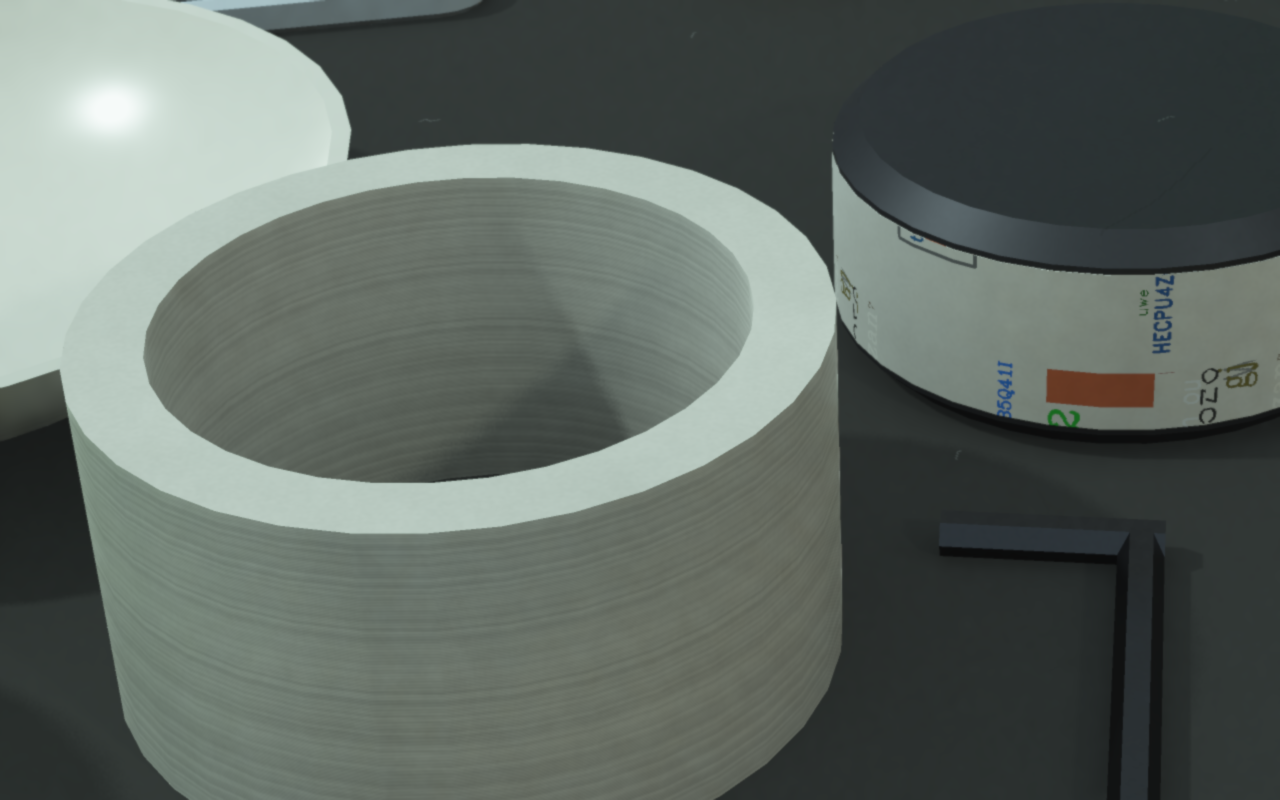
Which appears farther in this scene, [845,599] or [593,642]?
[845,599]

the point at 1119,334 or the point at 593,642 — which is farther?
the point at 1119,334

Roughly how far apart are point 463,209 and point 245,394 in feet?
0.128

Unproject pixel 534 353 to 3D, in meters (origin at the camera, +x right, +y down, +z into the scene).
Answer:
(-0.015, -0.007, 0.401)

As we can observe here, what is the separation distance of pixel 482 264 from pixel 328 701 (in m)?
0.086

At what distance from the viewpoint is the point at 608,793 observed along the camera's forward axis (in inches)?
13.31

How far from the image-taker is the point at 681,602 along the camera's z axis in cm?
33.0

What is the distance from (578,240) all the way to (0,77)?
0.155 metres

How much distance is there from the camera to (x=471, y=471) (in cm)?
41.2

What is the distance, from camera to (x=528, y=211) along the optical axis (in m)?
0.389

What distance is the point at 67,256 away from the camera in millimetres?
469

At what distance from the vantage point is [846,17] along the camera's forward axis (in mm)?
544

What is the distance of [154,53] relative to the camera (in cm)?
49.2

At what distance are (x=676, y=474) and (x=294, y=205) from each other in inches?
3.43

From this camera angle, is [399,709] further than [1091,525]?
No

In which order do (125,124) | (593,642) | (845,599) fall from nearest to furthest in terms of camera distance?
1. (593,642)
2. (845,599)
3. (125,124)

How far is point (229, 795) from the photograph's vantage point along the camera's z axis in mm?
346

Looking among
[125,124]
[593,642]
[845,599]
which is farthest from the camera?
[125,124]

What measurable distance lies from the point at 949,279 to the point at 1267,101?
0.060 m

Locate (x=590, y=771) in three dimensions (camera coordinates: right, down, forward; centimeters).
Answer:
(-0.6, 4.4, 33.5)

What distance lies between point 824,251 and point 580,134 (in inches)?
2.47

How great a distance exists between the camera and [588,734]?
33.2 centimetres

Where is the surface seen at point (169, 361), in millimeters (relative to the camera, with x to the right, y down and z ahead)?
(-61, -5, 367)
